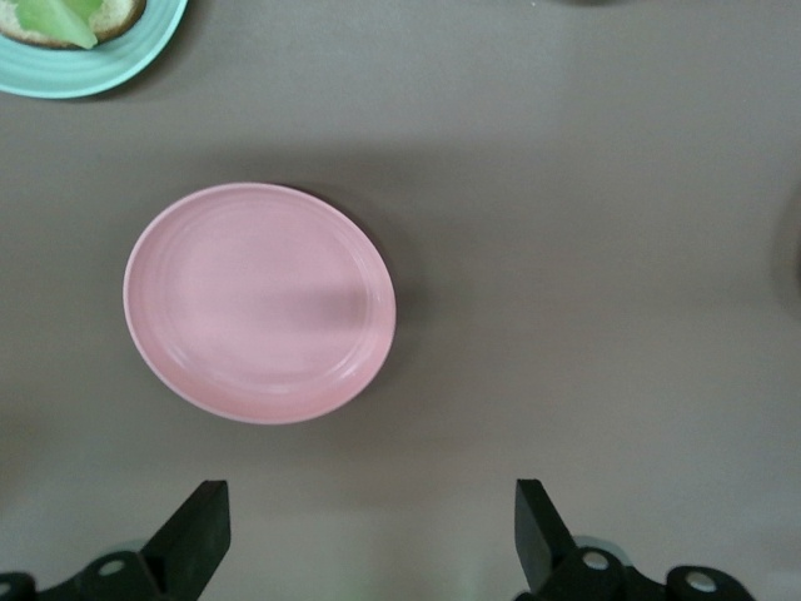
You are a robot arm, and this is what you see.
Tell me how wide the pink plate at (259,301) is. Answer in mm.
Edge to edge, the pink plate at (259,301) spans 197 millimeters.

what is distance of the pink plate at (259,301) to the camera
Answer in mm.
The pink plate at (259,301) lies at roughly 381 millimeters from the camera.

How far away does the green plate at (127,69) sit from the point where this was shot (mm)?
The green plate at (127,69) has a depth from the camera of 298 millimeters.

